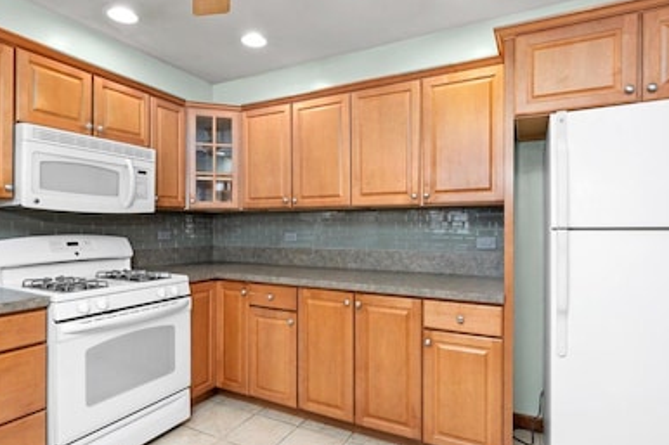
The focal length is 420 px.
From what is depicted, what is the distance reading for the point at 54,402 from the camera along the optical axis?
1823mm

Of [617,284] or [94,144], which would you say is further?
[94,144]

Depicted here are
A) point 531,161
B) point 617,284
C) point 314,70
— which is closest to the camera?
point 617,284

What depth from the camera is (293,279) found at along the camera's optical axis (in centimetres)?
252

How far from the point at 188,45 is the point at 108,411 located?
231 cm

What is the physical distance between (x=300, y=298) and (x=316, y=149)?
1.01 meters

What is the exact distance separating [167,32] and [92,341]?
1917mm

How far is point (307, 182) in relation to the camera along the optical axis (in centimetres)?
288

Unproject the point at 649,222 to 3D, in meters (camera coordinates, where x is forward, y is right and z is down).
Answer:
(1.59, 1.16, 0.00)

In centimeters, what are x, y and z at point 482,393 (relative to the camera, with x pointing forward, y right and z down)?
(203, 71, 83)

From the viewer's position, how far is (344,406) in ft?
7.89

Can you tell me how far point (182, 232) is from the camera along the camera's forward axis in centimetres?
340

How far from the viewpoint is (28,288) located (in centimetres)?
210

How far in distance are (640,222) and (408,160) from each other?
1.22 m

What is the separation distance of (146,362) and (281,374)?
2.63 ft

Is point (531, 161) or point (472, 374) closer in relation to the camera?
point (472, 374)

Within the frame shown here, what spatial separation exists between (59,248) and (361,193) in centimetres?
183

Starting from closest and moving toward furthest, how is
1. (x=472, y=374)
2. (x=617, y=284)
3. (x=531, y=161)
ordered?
(x=617, y=284) < (x=472, y=374) < (x=531, y=161)

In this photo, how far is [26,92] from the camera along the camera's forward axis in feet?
6.82

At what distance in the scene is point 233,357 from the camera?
9.10 feet

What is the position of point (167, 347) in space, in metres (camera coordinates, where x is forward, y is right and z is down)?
(2.36, -0.96, 0.72)

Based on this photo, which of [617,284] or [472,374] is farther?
[472,374]

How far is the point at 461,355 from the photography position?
2.08 m
